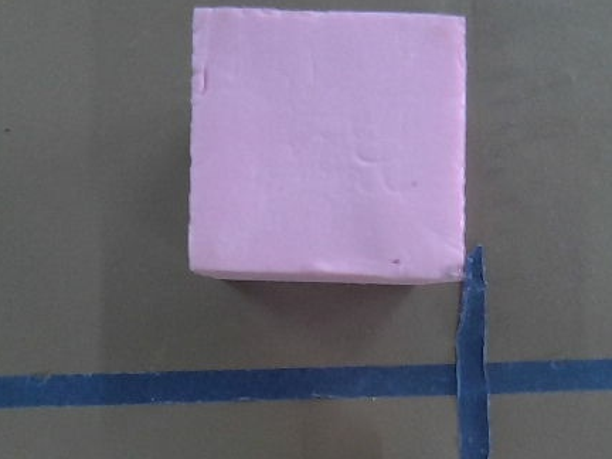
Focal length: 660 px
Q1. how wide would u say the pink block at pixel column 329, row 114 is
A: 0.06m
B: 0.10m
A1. A

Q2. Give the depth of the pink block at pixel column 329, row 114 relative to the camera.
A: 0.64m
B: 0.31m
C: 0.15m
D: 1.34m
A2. C

